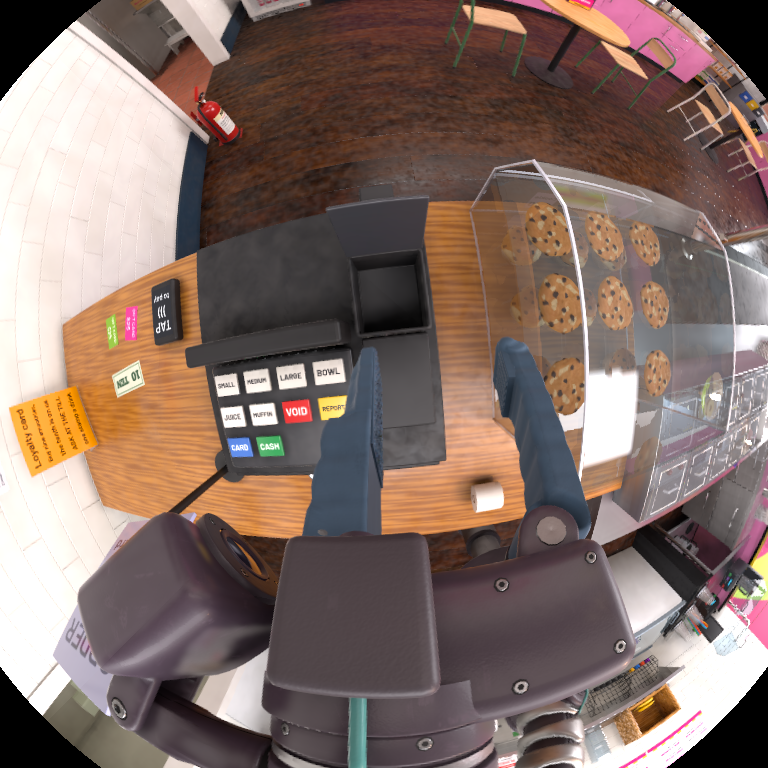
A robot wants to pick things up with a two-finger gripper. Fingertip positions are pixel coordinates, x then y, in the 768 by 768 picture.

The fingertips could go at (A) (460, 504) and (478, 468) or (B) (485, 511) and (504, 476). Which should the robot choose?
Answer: B

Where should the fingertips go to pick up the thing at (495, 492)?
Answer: [[468, 501], [503, 485]]

